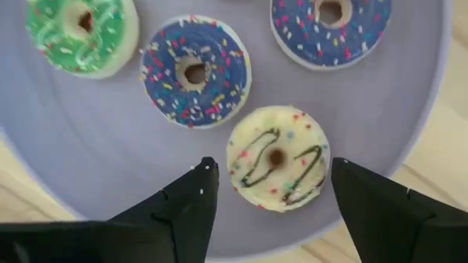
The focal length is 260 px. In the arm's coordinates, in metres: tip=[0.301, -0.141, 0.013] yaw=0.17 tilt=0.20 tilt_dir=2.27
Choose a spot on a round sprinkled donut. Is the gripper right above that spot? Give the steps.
Round sprinkled donut: pixel (199, 99)
Where the gripper would land: (274, 164)
Offset right in the picture ≈ -0.034 m
Offset up in the picture ≈ 0.027 m
Picture right, in the arm's axes = (cos(yaw), sin(yaw)) = (cos(0.17), sin(0.17)) = (0.986, 0.169)
Picture up, in the arm's axes = (-sin(yaw), cos(yaw)) = (-0.169, 0.986)
Move = offset right × picture right + offset up × picture up = -0.034 × (0.986, 0.169) + 0.027 × (-0.169, 0.986) = (-0.038, 0.021) m
New position = tip + move = (0.301, -0.141) + (-0.038, 0.021) = (0.263, -0.120) m
Distance to move = √((-0.038)² + 0.021²) = 0.043 m
Lined up (within 0.02 m)? 0.043 ≥ 0.02, so no
